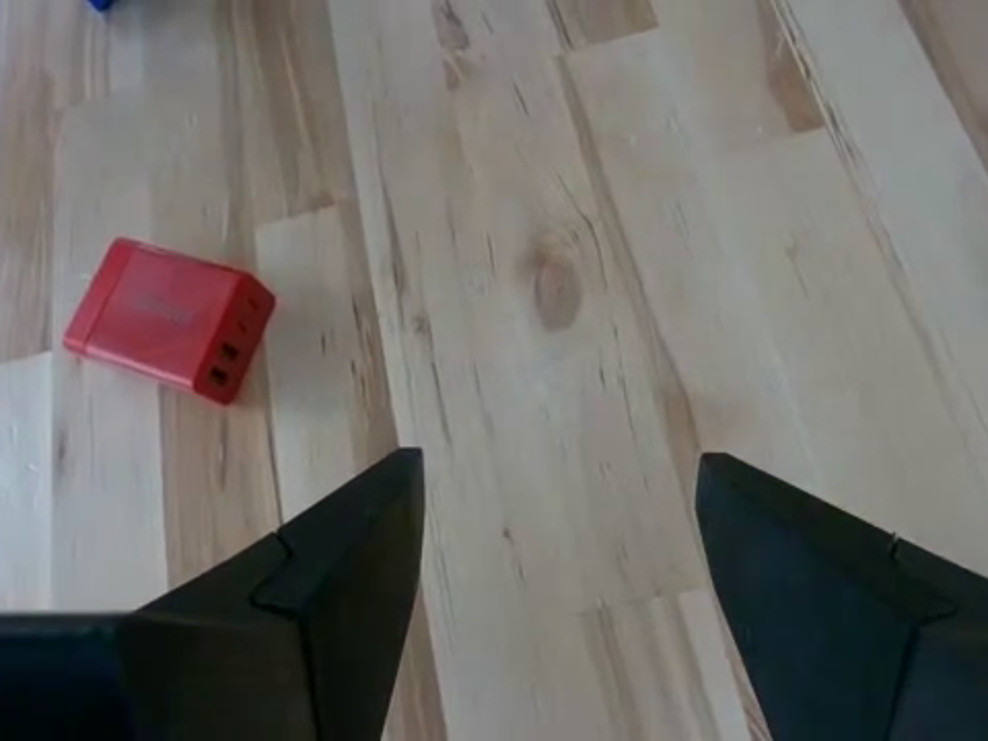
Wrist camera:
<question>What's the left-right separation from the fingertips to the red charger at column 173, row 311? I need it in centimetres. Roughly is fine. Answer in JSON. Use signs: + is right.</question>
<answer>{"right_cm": -12}</answer>
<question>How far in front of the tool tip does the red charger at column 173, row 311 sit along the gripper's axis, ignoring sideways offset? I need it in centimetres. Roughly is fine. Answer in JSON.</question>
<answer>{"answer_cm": 12}</answer>
